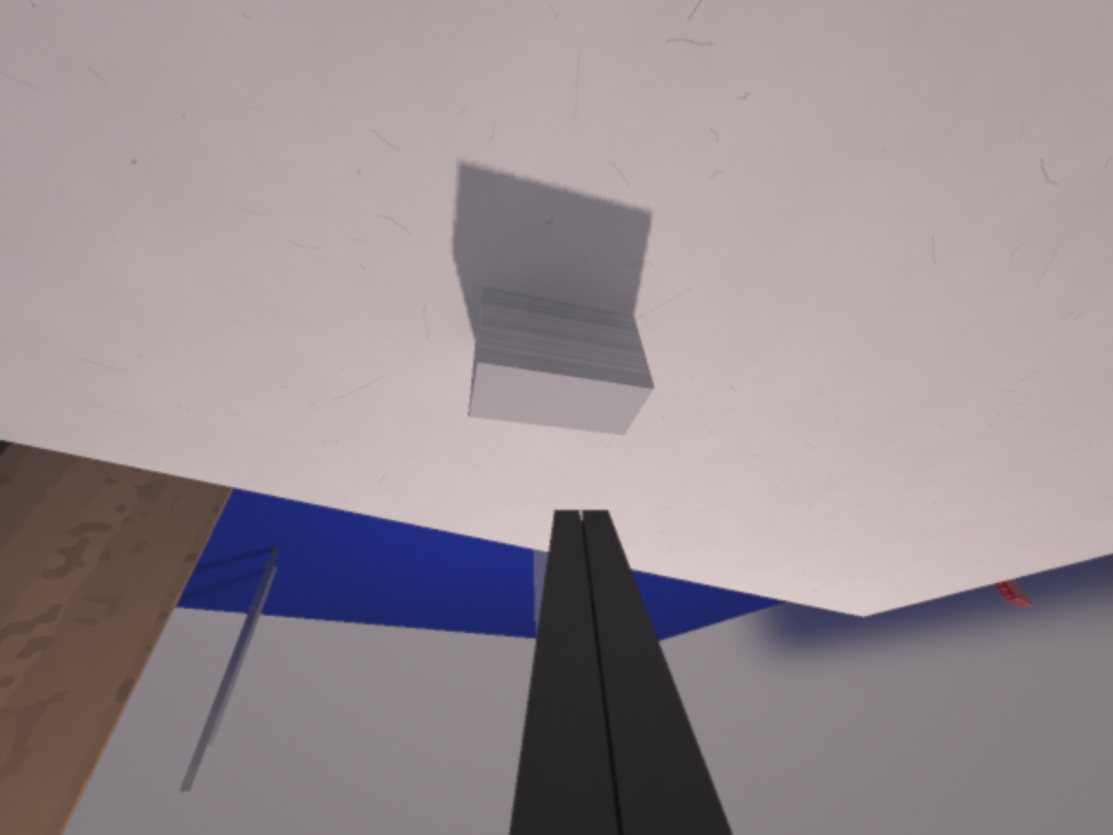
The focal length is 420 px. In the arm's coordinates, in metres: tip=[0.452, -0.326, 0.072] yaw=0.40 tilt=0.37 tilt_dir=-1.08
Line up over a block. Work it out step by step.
Block: pixel (557, 364)
Spot straight below the gripper: (552, 256)
Gap right in the image ≈ 0.000 m
Gap up in the image ≈ -0.025 m
Image right, in the arm's axes = (cos(yaw), sin(yaw)) = (cos(0.40), sin(0.40)) = (0.921, 0.389)
Image up, in the arm's axes = (-sin(yaw), cos(yaw)) = (-0.389, 0.921)
Move = gap right × image right + gap up × image up = 0.000 × (0.921, 0.389) + (-0.025) × (-0.389, 0.921) = (0.010, -0.023) m
Goal = tip + move = (0.452, -0.326) + (0.010, -0.023) = (0.462, -0.349) m
Distance to move = √(0.010² + (-0.023)²) = 0.025 m
Lined up before moving (within 0.02 m)? 0.025 ≥ 0.02, so no
